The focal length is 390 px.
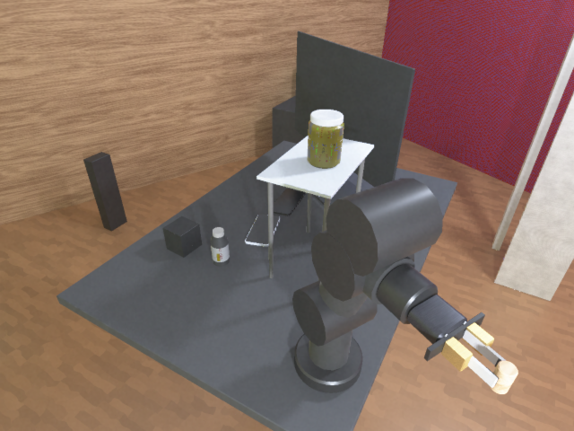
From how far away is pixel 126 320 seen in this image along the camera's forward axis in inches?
36.19

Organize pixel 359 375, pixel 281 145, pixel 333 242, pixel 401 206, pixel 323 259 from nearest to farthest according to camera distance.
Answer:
pixel 401 206 < pixel 333 242 < pixel 323 259 < pixel 359 375 < pixel 281 145

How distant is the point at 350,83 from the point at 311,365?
817 millimetres

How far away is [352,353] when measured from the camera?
0.810 metres

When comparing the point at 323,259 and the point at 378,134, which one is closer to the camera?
the point at 323,259

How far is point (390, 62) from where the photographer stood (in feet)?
3.306

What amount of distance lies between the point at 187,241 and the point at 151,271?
12.6 centimetres

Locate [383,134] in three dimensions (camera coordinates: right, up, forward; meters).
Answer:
(0.272, 0.229, 1.102)

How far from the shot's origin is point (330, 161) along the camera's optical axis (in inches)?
34.50

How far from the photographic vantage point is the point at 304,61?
1.385m

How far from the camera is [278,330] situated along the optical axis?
899mm

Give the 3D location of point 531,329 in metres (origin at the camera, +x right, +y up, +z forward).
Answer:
(1.310, -0.613, 2.096)

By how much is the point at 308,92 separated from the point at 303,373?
0.993 metres

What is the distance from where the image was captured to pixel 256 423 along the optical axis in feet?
5.451

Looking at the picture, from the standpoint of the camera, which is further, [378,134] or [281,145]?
[281,145]

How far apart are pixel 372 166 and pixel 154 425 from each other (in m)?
1.395

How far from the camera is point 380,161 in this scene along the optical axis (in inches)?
44.95

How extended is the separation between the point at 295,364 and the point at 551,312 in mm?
2038

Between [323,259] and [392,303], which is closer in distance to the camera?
[392,303]

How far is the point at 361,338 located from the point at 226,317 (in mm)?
319

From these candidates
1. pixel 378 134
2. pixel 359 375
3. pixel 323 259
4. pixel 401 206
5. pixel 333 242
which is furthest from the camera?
pixel 378 134

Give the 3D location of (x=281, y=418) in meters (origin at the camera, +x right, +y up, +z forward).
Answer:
(-0.011, -0.379, 0.730)

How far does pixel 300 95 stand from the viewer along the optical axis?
147.4cm
